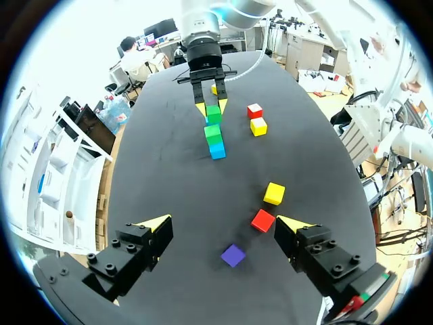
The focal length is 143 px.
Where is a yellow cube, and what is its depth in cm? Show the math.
Position in the image: (275, 192)
Edge pixels: (271, 204), (277, 184)
Apparent size = sqrt((277 - 271)^2 + (204 - 184)^2) = 21 px
Actual size ≈ 3.7 cm
Depth = focal length * actual size / apparent size = 143 * 3.7 / 21 = 25.2 cm
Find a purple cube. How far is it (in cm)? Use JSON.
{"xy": [232, 254], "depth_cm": 20.0}
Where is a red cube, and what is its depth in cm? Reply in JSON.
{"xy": [263, 220], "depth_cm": 22.1}
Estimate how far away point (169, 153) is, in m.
0.347
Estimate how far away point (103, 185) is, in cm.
120.7
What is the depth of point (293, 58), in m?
1.455
